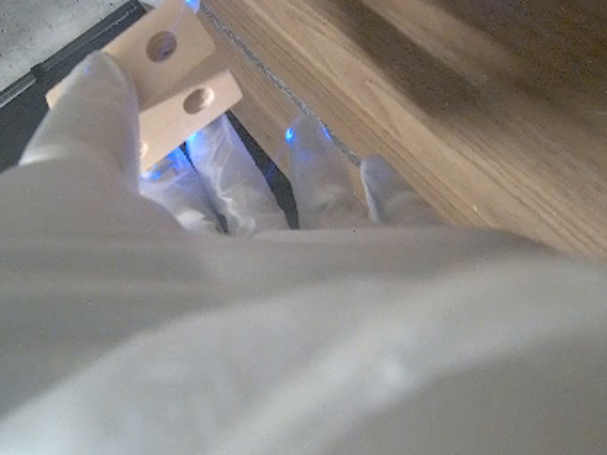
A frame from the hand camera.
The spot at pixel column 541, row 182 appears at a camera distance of 0.178 m.
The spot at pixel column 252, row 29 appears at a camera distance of 0.341 m.
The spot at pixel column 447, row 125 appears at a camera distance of 0.205 m.
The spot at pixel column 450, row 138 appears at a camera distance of 0.210 m.
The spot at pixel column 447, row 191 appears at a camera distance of 0.247 m.
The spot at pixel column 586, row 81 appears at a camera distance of 0.133 m.
